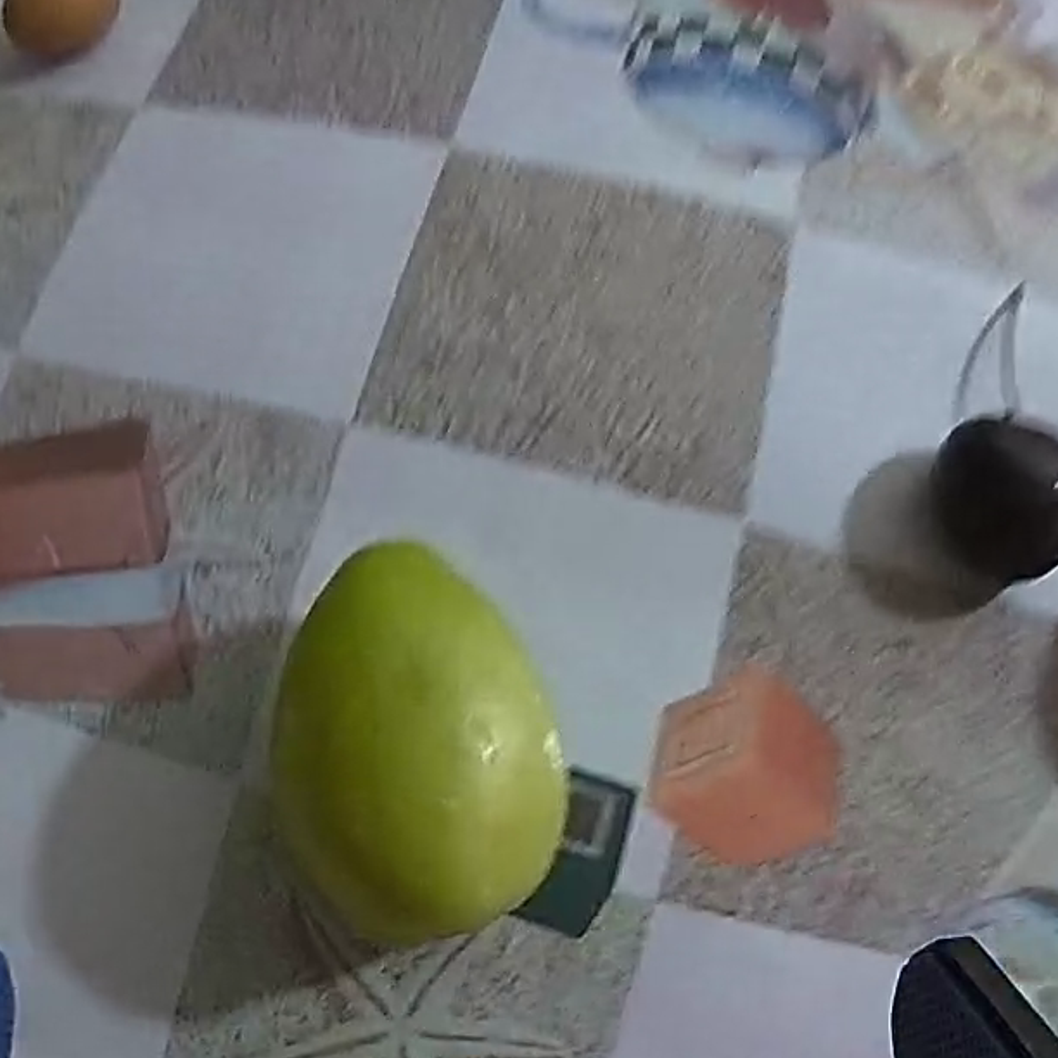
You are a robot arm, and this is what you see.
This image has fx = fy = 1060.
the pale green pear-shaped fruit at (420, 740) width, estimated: 3.8 centimeters
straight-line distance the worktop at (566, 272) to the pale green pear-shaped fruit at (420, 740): 9.6 centimeters
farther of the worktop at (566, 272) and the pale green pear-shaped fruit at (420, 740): the worktop
